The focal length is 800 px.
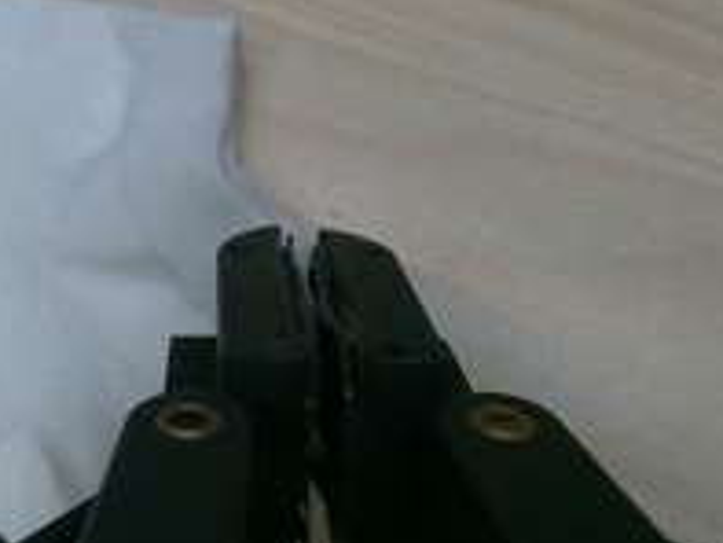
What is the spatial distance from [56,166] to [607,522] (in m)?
0.08

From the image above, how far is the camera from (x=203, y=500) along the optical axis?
0.06m

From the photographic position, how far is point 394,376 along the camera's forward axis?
0.07 metres

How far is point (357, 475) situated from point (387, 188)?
5.9 cm

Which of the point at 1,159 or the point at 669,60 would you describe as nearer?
the point at 1,159

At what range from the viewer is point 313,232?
0.391 feet

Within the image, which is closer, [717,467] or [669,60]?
[717,467]

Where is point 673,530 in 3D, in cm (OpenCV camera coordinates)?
(4.0, 3.4, 11.3)

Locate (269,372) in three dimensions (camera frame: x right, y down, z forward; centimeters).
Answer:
(-0.9, 0.9, 7.4)

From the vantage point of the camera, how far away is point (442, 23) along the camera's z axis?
0.14 m

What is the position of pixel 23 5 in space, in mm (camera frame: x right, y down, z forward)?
(-59, -47, 130)

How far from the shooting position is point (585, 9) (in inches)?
5.57

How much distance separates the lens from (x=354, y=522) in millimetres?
78

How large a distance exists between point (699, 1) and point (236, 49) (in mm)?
79

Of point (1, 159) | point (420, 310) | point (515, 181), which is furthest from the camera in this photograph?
point (515, 181)

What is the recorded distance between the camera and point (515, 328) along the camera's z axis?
121mm

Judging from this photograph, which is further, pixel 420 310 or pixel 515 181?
pixel 515 181

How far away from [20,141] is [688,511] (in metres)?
0.11

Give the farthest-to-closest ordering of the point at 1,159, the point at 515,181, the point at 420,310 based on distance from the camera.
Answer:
the point at 515,181, the point at 1,159, the point at 420,310

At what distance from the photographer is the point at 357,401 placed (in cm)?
7.5

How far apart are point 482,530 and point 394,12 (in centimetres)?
9.9

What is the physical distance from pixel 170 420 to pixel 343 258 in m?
0.03

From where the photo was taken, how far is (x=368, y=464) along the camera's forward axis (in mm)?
77
